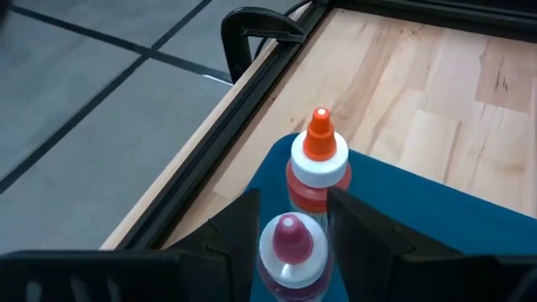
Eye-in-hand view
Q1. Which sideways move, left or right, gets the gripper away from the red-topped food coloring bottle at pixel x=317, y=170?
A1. left

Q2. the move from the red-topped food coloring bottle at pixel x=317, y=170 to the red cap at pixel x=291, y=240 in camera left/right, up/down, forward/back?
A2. 13 millimetres left; 25 millimetres down; 18 millimetres back

